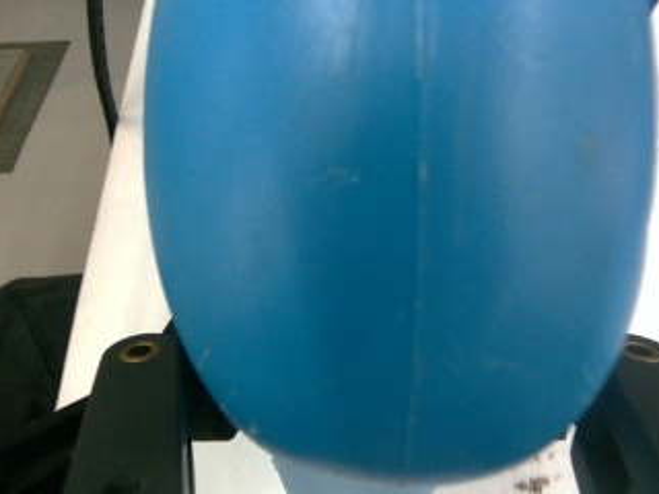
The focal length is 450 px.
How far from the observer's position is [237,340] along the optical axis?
0.201ft

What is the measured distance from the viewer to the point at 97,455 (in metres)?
0.055

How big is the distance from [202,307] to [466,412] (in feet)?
0.128

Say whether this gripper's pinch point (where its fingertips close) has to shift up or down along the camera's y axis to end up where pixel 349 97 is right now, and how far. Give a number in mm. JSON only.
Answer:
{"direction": "up", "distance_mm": 23}

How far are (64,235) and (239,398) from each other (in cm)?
120.6

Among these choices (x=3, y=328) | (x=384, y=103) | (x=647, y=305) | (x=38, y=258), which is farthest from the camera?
(x=38, y=258)

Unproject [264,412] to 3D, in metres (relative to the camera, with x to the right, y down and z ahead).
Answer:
(-0.009, 0.024, 0.064)

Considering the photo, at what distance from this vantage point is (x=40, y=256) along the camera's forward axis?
105.7 cm

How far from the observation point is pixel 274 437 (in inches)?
2.59

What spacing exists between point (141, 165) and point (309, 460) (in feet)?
1.013

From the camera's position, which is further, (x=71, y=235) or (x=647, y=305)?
(x=71, y=235)

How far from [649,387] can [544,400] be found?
0.021 m

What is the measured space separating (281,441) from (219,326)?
0.065 feet

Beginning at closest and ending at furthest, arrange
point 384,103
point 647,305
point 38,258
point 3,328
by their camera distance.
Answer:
point 384,103 < point 647,305 < point 3,328 < point 38,258

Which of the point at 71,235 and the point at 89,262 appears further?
the point at 71,235

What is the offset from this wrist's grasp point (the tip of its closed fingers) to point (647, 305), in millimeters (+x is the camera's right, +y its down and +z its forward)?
(180, 28, 152)

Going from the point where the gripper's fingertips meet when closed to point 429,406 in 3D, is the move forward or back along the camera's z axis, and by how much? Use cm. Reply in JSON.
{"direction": "back", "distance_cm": 5.2}

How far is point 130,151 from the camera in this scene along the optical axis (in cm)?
33.4

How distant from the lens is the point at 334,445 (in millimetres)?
63

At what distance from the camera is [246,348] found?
61mm

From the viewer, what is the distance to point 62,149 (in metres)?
1.245

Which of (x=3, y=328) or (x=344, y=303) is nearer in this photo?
(x=344, y=303)

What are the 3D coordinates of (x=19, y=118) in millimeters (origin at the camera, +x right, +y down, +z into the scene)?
(-935, -388, 1316)

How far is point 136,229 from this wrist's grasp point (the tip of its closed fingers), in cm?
22.8

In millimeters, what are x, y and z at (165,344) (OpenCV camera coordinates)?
(-30, 18, 80)

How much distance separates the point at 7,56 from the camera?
144.3cm

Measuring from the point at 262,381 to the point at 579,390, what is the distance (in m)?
0.045
